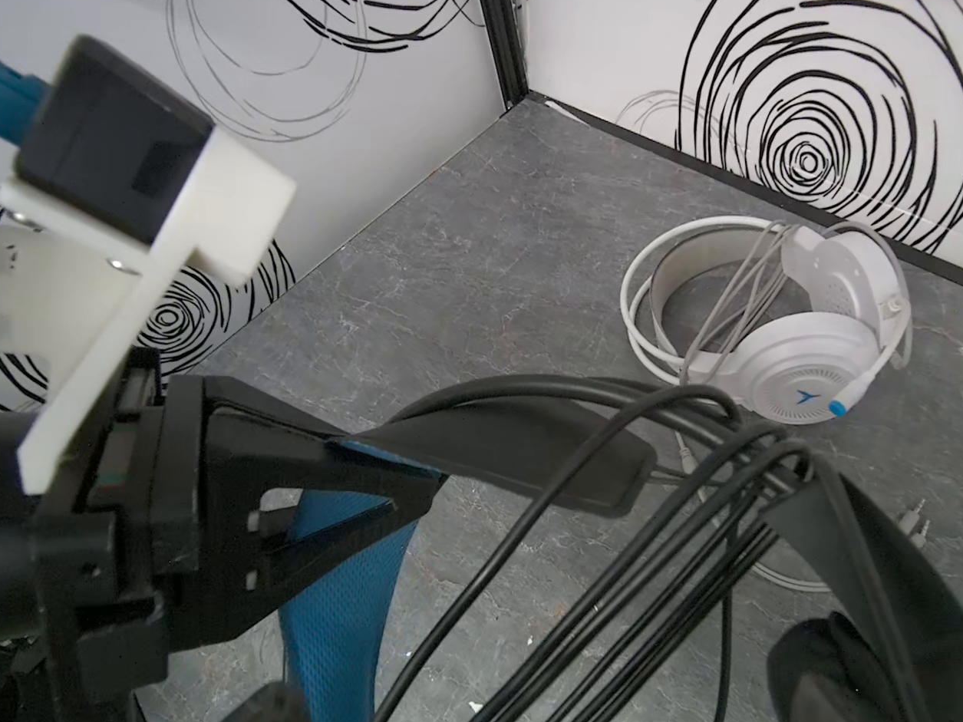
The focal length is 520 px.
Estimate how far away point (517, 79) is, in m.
0.74
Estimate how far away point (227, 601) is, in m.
0.16
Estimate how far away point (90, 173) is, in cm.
10.8
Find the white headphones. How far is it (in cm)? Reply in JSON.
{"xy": [799, 366], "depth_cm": 35.1}
